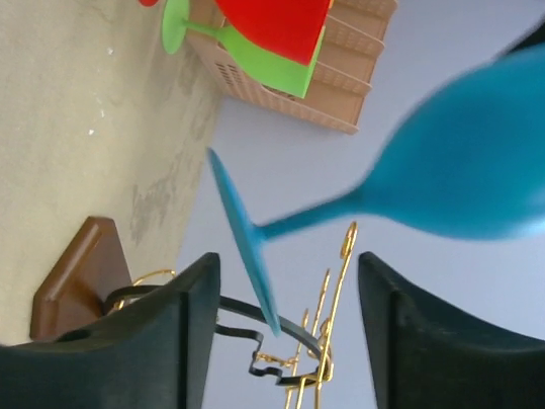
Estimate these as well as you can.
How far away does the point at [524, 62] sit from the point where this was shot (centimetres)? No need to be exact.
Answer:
15 centimetres from the camera.
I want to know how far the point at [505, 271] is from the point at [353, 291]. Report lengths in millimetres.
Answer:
Around 322 millimetres.
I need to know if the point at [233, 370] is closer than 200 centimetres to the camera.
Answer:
yes
